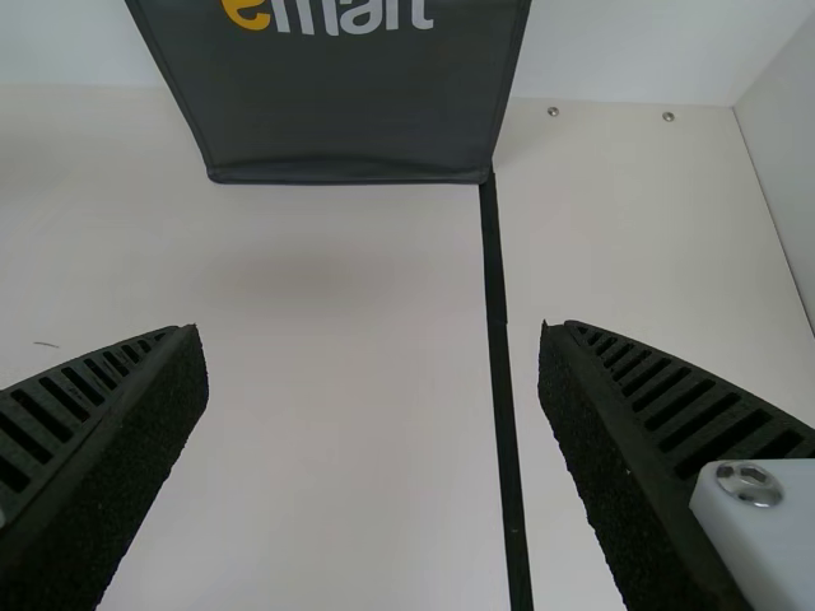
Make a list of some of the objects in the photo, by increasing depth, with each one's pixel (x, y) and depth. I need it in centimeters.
1. dark gray emart bag: [268, 91]; 41.5 cm
2. black tape strip: [507, 444]; 42.4 cm

